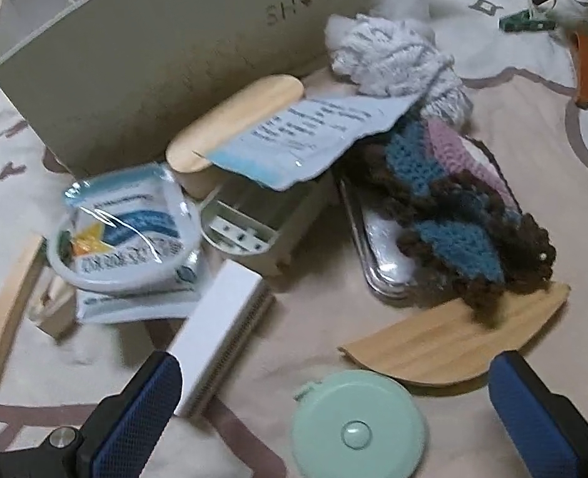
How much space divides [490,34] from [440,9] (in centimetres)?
5.4

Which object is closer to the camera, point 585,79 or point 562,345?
point 562,345

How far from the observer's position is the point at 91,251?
16.6 centimetres

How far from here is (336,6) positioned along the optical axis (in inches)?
9.03

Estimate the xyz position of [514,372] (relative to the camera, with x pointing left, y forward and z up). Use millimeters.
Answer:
(-59, 86, -36)

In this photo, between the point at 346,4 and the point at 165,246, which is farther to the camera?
the point at 346,4

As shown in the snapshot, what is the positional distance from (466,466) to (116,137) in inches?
9.40

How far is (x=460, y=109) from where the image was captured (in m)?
0.17

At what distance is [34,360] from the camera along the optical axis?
169 millimetres

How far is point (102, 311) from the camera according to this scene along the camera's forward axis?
0.14 metres

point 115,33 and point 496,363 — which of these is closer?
point 496,363

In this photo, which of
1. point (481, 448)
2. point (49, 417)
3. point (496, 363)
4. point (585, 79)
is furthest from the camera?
point (585, 79)

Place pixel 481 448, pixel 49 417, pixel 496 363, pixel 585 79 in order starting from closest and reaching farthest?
pixel 496 363 → pixel 481 448 → pixel 49 417 → pixel 585 79

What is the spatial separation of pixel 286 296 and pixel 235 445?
0.221 feet

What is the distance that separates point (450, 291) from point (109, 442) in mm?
134

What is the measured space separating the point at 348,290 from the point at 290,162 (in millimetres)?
60

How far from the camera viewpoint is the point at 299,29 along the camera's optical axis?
228mm

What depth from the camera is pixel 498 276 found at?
11.9 centimetres

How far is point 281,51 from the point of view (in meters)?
0.23

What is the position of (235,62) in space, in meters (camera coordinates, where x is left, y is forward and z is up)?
(0.038, 0.220, 0.109)

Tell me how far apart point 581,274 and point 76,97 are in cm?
26.4

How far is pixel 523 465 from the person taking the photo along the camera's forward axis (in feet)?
0.36

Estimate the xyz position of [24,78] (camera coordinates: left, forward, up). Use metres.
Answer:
(0.132, 0.140, 0.077)
